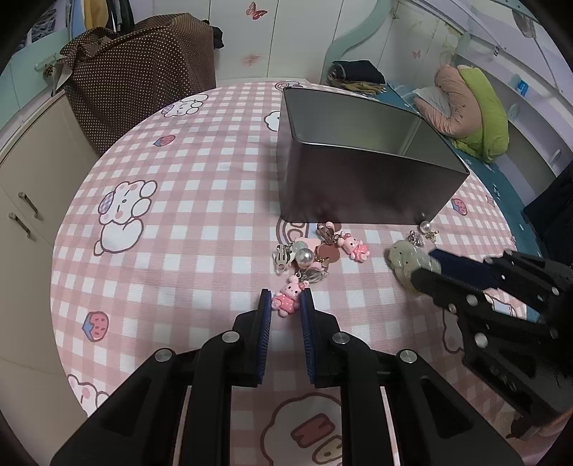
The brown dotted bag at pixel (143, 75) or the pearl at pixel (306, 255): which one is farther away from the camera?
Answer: The brown dotted bag, I'd say.
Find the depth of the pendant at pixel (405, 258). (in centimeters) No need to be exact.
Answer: I'd say 14 centimeters.
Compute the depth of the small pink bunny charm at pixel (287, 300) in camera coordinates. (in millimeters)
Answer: I'd say 130 millimeters.
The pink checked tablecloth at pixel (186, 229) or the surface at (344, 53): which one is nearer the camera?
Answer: Going with the pink checked tablecloth at pixel (186, 229).
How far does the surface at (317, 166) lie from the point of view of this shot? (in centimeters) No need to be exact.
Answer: I'd estimate 12 centimeters.
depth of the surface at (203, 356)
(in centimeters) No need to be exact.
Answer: The depth is 7 centimeters.
